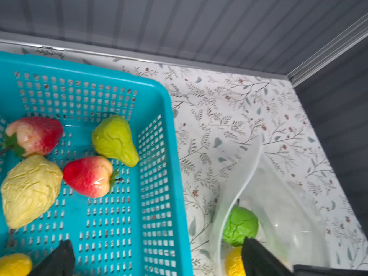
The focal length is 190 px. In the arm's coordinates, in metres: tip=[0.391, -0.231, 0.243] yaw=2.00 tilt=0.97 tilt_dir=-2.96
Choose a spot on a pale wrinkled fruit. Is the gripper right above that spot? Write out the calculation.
Pale wrinkled fruit: at (30, 189)
Going straight down, the gripper lands at: (106, 246)
Error right in the picture ≈ -0.103 m
Error up in the picture ≈ 0.059 m
Picture right, in the arm's axes = (cos(yaw), sin(yaw)) = (cos(2.00), sin(2.00)) = (-0.416, 0.909)
Picture up, in the arm's axes = (-sin(yaw), cos(yaw)) = (-0.909, -0.416)
Move = error right × picture right + error up × picture up = -0.103 × (-0.416, 0.909) + 0.059 × (-0.909, -0.416) = (-0.011, -0.118) m
Goal = tip + move = (0.391, -0.231) + (-0.011, -0.118) = (0.380, -0.349) m
Length of the move = √((-0.011)² + (-0.118)²) = 0.119 m
Lined up (within 0.02 m)? 0.119 ≥ 0.02, so no
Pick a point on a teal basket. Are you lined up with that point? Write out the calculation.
Teal basket: at (163, 98)
Going straight down, the gripper lands at: (106, 246)
Error right in the picture ≈ 0.053 m
Error up in the picture ≈ 0.192 m
Picture right, in the arm's axes = (cos(yaw), sin(yaw)) = (cos(2.00), sin(2.00)) = (-0.416, 0.909)
Picture up, in the arm's axes = (-sin(yaw), cos(yaw)) = (-0.909, -0.416)
Move = error right × picture right + error up × picture up = 0.053 × (-0.416, 0.909) + 0.192 × (-0.909, -0.416) = (-0.197, -0.032) m
Goal = tip + move = (0.391, -0.231) + (-0.197, -0.032) = (0.194, -0.263) m
Length of the move = √((-0.197)² + (-0.032)²) = 0.200 m
Lined up (within 0.02 m)? 0.200 ≥ 0.02, so no
